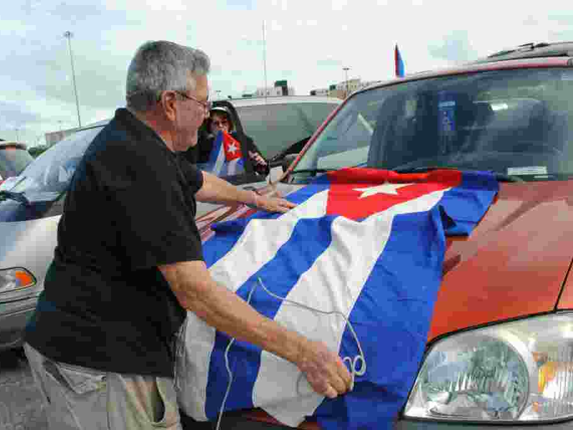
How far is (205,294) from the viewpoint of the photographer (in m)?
1.47

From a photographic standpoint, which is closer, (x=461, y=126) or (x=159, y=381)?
(x=159, y=381)

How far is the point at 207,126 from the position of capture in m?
4.45

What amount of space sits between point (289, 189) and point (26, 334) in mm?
1383

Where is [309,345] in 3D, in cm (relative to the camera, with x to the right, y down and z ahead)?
(6, 34, 139)

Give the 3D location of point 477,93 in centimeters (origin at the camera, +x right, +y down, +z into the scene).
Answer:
(96, -61, 265)

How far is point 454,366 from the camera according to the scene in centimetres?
136

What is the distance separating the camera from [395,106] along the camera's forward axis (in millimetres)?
3127

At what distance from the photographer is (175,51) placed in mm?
1613

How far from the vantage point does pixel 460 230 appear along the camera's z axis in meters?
1.74

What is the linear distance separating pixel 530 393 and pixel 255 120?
4178mm

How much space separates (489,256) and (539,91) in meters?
1.30

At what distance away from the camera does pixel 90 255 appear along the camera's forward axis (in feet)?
5.15

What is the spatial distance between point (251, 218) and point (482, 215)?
93 cm

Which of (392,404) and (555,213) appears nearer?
(392,404)

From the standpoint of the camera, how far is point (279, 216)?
7.39ft

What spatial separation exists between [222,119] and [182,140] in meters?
2.68

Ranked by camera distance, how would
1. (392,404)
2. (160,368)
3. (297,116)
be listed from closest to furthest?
(392,404), (160,368), (297,116)

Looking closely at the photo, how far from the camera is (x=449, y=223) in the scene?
1800 millimetres

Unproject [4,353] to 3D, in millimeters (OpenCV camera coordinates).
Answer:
(-2198, 1074, 4126)

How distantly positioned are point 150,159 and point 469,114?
68.1 inches

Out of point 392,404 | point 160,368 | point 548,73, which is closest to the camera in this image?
point 392,404

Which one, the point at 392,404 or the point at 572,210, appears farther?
the point at 572,210
